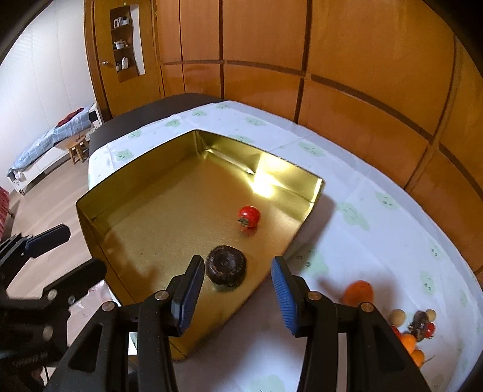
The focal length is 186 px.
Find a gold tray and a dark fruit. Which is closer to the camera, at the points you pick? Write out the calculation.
Gold tray: at (91, 223), depth ≈ 24.0 cm
Dark fruit: at (226, 267), depth ≈ 18.3 cm
Comparison: 18.3 < 24.0
Answer: dark fruit
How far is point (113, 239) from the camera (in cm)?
22.8
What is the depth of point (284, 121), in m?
0.490
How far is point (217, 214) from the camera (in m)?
0.261
